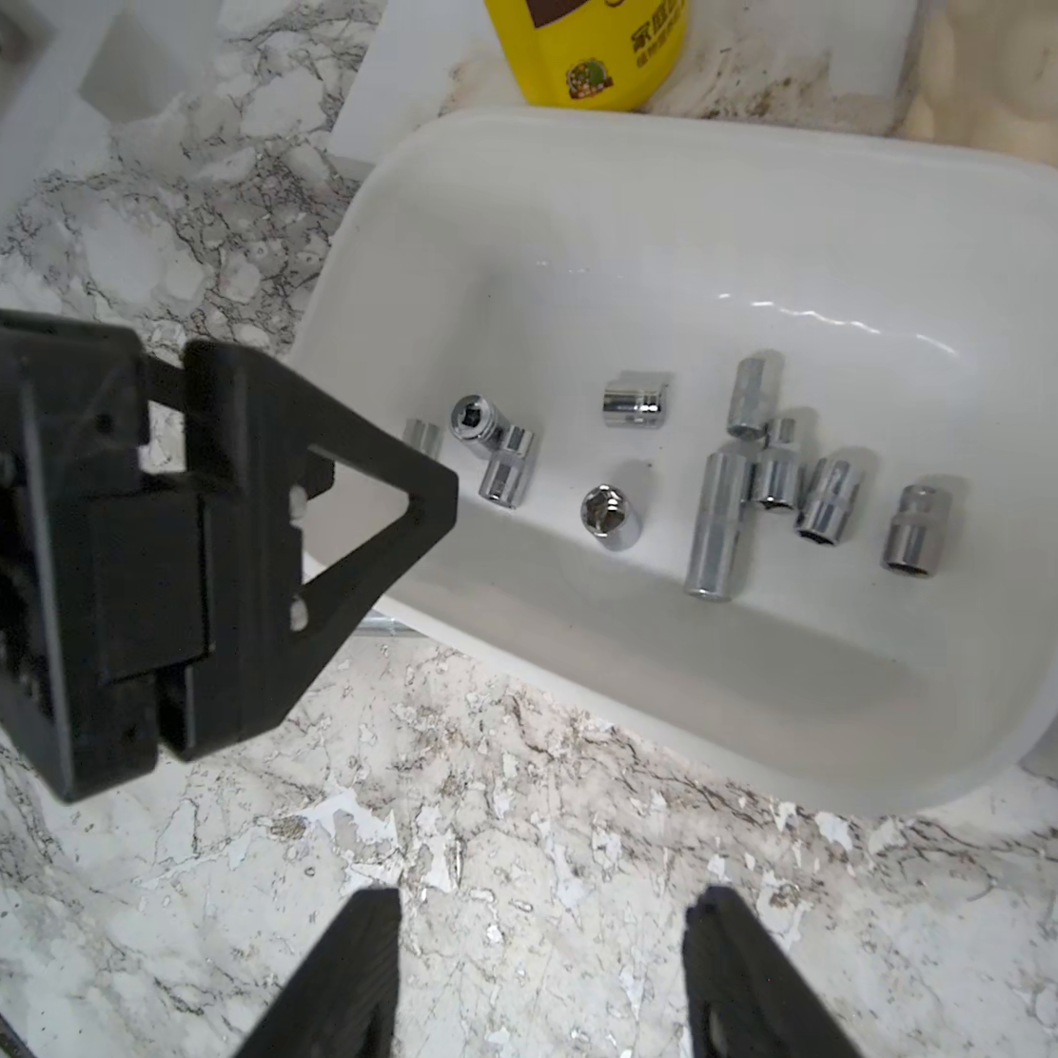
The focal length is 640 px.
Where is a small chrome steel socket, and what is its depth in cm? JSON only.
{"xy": [828, 509], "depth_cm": 21.1}
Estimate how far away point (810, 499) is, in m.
0.216
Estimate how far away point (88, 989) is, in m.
0.298
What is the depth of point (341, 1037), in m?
0.079
